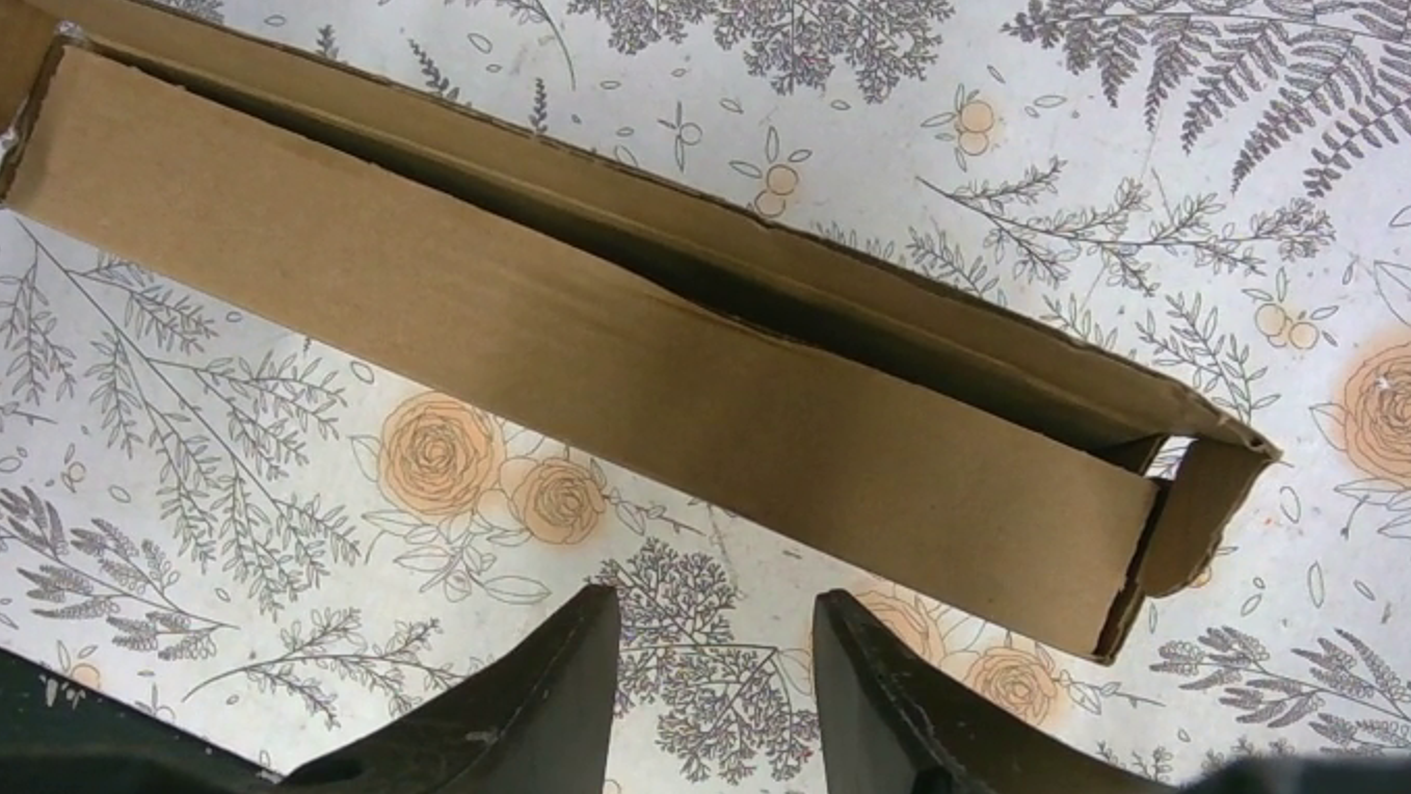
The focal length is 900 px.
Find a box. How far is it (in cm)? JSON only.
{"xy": [830, 395], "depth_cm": 13.7}
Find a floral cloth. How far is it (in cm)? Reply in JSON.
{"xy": [1258, 179], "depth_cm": 26.3}
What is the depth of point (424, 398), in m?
0.28
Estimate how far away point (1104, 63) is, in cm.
26.6
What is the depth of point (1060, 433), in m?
0.14
